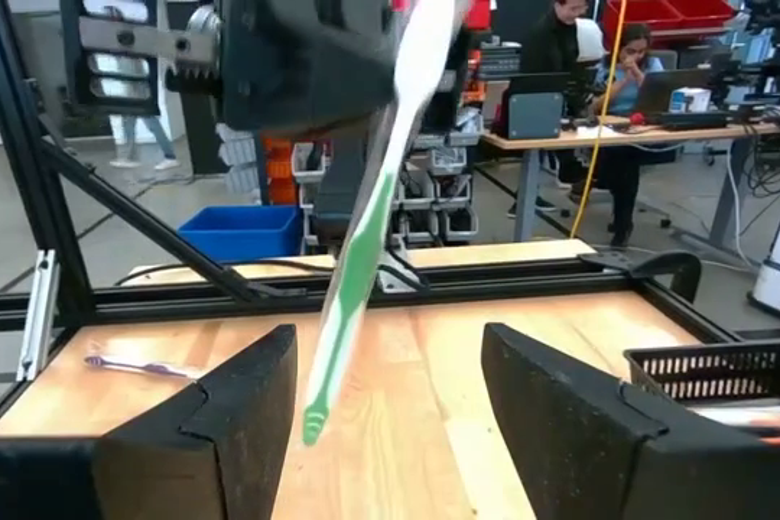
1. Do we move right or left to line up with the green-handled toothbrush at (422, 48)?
My answer: right.
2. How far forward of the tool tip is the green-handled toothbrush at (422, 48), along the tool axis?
6.5 cm.
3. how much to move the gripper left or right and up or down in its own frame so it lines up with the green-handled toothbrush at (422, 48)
Move the gripper 1.4 cm right and 6.7 cm up.
